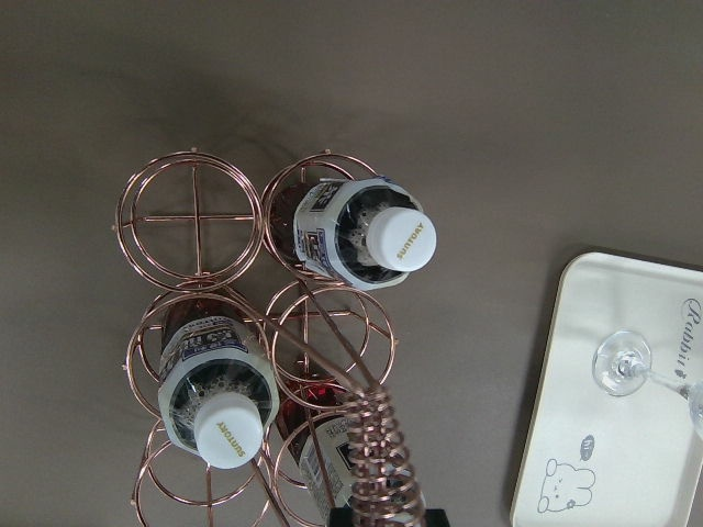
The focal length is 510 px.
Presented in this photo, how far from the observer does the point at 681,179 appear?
0.52 m

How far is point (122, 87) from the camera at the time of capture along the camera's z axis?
1.319 ft

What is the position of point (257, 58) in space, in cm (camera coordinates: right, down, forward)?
(-7.8, -17.1, 42.1)

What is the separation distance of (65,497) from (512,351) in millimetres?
423

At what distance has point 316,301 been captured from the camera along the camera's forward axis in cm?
45.0

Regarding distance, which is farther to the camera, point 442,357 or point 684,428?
point 684,428

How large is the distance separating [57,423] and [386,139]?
0.37m

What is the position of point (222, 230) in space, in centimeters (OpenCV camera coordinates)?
(-11.0, -3.1, 43.2)

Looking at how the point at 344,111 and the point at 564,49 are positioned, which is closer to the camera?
the point at 344,111

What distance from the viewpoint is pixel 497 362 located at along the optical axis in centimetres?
50.3

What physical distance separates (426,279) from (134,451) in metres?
0.30

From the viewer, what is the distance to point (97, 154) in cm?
40.4

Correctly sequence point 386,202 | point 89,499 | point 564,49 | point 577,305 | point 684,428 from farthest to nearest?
point 684,428 → point 577,305 → point 564,49 → point 89,499 → point 386,202

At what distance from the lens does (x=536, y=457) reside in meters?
0.52

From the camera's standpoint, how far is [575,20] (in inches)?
18.82

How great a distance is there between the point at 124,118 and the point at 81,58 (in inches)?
2.06

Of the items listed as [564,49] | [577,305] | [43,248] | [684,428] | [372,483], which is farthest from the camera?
[684,428]

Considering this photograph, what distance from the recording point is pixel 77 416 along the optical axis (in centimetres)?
42.4

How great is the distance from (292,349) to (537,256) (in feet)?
0.83

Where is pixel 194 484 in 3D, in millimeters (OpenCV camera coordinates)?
(-139, 194, 453)

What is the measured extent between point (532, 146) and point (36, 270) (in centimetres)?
44.4

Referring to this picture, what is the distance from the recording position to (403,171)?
460 mm

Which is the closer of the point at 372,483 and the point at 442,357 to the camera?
the point at 372,483
